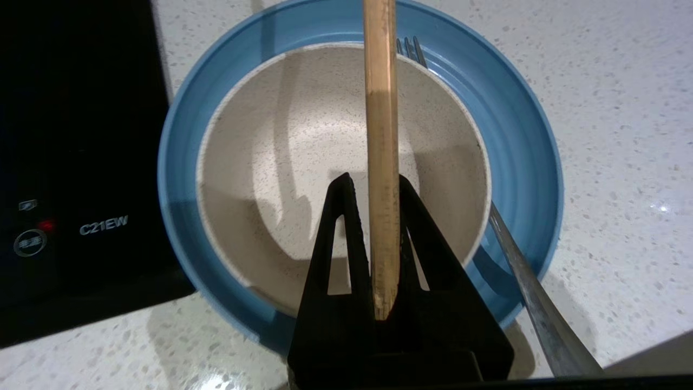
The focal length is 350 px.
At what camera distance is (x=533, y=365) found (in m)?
0.180

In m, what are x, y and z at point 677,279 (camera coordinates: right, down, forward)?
(0.194, 0.046, 0.200)

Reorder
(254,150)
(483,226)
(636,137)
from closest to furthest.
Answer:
1. (483,226)
2. (254,150)
3. (636,137)

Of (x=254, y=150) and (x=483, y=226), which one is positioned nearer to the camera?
(x=483, y=226)

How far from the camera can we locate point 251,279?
0.135 metres

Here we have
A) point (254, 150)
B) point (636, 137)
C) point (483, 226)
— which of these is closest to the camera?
point (483, 226)

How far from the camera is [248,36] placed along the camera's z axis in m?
0.184

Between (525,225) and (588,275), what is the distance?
0.053 metres

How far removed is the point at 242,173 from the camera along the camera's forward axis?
0.171 meters

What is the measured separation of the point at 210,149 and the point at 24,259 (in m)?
0.110

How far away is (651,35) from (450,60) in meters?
0.171

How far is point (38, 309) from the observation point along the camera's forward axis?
15.8 cm

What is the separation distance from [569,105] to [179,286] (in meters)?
0.256

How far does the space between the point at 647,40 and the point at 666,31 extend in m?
0.020

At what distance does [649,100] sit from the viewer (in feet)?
0.771

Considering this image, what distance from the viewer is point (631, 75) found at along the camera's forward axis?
9.41 inches

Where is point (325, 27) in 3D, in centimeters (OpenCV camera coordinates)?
(-1.1, -9.8, 20.0)

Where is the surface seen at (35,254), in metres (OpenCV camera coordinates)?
(-0.146, 0.026, 0.164)

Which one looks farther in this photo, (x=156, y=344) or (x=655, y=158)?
(x=655, y=158)

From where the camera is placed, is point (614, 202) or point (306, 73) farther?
point (614, 202)

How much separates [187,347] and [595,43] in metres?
0.320

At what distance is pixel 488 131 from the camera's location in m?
0.205

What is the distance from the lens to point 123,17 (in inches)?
8.10
